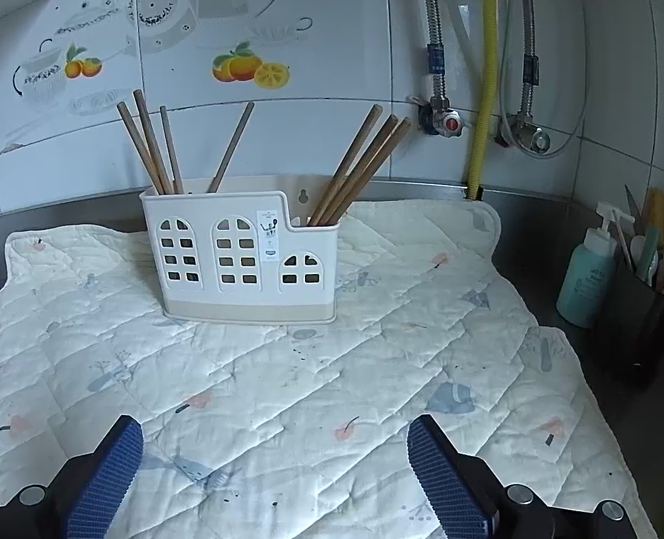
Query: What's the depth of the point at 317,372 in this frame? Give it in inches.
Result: 12.7
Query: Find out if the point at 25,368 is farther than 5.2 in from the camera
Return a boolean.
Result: true
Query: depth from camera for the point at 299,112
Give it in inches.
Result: 18.4
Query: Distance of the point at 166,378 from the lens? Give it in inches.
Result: 11.9
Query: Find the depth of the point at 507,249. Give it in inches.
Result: 21.3
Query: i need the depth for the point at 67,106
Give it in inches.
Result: 16.3
